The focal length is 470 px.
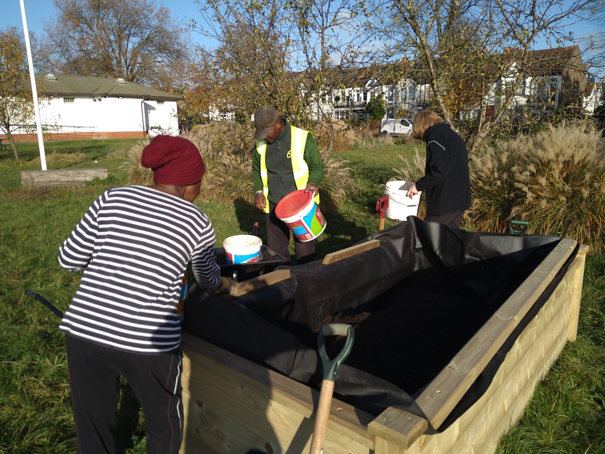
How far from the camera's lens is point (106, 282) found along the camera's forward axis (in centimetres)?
173

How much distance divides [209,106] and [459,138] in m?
6.10

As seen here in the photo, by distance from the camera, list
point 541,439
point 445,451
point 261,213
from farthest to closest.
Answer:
point 261,213 → point 541,439 → point 445,451

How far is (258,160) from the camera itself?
425 cm

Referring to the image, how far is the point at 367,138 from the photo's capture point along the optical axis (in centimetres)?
2022

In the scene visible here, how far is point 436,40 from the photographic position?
695 centimetres

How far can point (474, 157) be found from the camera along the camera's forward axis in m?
6.49

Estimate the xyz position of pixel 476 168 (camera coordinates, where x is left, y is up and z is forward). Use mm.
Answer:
(-2412, 809, 6461)

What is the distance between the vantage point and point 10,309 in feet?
12.8

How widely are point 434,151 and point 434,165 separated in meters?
0.12

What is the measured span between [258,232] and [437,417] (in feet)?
16.9

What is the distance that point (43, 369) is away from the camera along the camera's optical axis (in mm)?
3131

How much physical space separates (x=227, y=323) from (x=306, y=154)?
88.5 inches

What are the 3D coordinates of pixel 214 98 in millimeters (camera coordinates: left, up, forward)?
(1668, 2426, 8812)

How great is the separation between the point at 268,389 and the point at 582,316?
330 cm

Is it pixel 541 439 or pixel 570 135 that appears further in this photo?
pixel 570 135

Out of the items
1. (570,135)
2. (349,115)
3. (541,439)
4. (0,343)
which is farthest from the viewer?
(349,115)

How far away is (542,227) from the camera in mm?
5410

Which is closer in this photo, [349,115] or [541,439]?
[541,439]

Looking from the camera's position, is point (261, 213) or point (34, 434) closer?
point (34, 434)

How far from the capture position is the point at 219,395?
1.98 m

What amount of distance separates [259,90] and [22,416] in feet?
22.0

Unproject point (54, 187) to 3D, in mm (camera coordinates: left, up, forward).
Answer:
(5389, 851, 10141)
